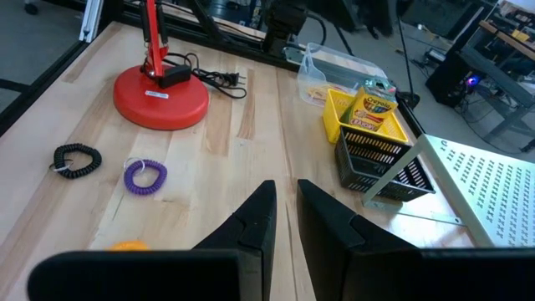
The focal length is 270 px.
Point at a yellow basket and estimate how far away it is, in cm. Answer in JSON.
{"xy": [337, 99], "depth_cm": 56.1}
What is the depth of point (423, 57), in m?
3.956
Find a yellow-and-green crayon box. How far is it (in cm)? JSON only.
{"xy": [374, 104], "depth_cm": 51.2}
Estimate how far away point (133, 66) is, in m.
0.493
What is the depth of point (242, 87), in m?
0.557
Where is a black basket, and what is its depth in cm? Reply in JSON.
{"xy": [366, 154], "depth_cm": 51.4}
